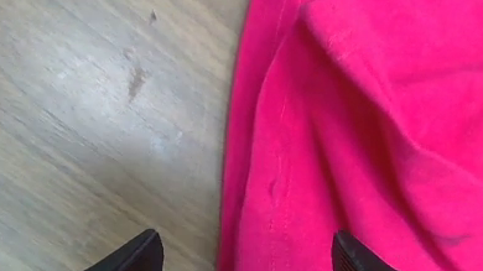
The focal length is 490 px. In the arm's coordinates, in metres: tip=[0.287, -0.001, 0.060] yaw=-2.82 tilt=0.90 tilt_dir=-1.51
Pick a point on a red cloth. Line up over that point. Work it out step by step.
Red cloth: at (443, 100)
Spot straight below the gripper: (212, 226)
Error right in the picture ≈ 0.108 m
Error up in the picture ≈ 0.055 m
Picture right, in the arm's axes = (cos(yaw), sin(yaw)) = (cos(-2.82), sin(-2.82)) = (-0.949, -0.316)
Picture up, in the arm's axes = (-sin(yaw), cos(yaw)) = (0.316, -0.949)
Move = error right · picture right + error up · picture up = 0.108 · (-0.949, -0.316) + 0.055 · (0.316, -0.949) = (-0.085, -0.086) m
Goal = tip + move = (0.287, -0.001) + (-0.085, -0.086) = (0.202, -0.087) m
Distance to move = √((-0.085)² + (-0.086)²) = 0.121 m
Lined up before the move (within 0.02 m)? 0.121 ≥ 0.02, so no
